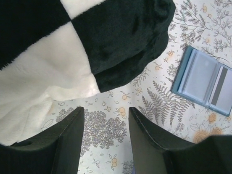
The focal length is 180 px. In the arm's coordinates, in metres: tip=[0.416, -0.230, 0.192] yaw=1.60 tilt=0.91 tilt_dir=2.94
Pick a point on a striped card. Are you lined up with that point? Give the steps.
Striped card: pixel (225, 88)
Where the gripper would land if lowered straight down: (85, 98)
Gap right in the picture ~ 0.311 m
Gap up in the picture ~ 0.014 m
Picture right, in the arm's axes = (cos(yaw), sin(yaw)) = (cos(1.60), sin(1.60)) = (-0.029, 1.000)
Picture up, in the arm's axes = (-sin(yaw), cos(yaw)) = (-1.000, -0.029)
Move = gap right * picture right + gap up * picture up = 0.311 * (-0.029, 1.000) + 0.014 * (-1.000, -0.029) = (-0.023, 0.311) m
New position = tip + move = (0.416, -0.230) + (-0.023, 0.311) = (0.393, 0.081) m
Length of the move = sqrt((-0.023)**2 + 0.311**2) = 0.312 m
Lined up (within 0.02 m)? 0.312 >= 0.02, so no
